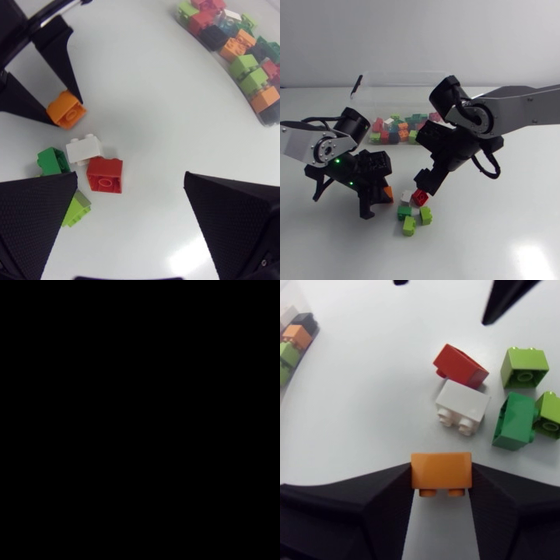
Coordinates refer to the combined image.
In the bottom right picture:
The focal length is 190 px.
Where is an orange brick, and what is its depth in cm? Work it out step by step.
Location: (441, 465)
Edges: (441, 452), (441, 489)
Size in pixels = 489 - 452 = 37 px
Actual size ≈ 1.9 cm
Depth = focal length · actual size / size in pixels = 190 · 1.9 / 37 = 9.8 cm
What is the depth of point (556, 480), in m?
0.126
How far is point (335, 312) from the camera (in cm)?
21.8
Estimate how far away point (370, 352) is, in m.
0.181
